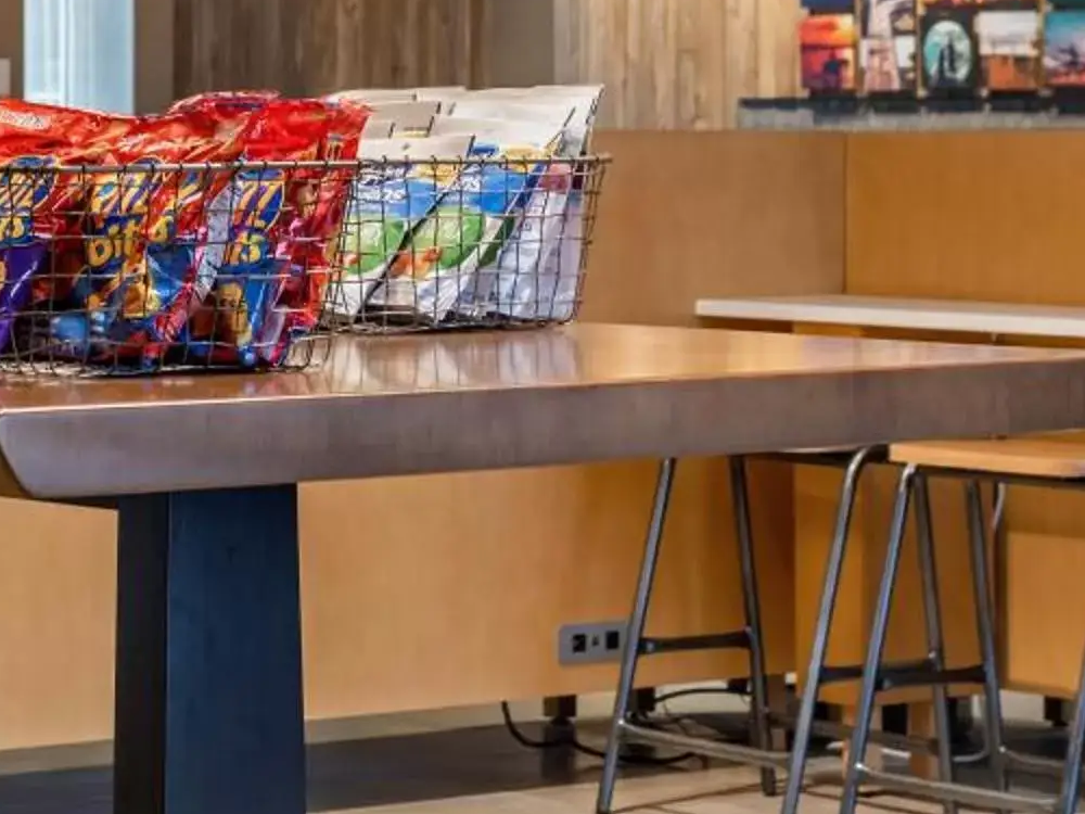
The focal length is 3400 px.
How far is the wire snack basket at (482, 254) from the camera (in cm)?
208.8
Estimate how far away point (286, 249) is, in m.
1.767
